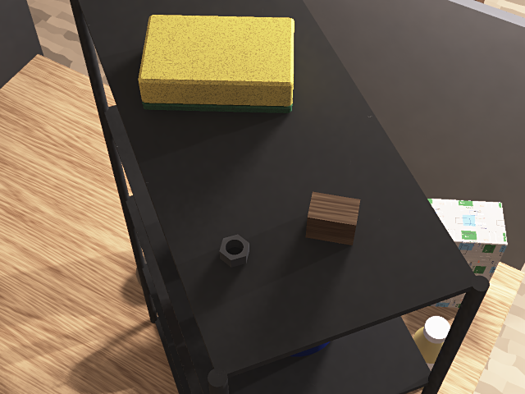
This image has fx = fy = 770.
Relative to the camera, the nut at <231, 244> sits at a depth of 18.1 in.
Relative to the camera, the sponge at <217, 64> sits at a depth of 20.3 in.
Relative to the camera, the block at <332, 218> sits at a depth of 17.7 in.
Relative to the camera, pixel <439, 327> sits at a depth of 36.3 in.
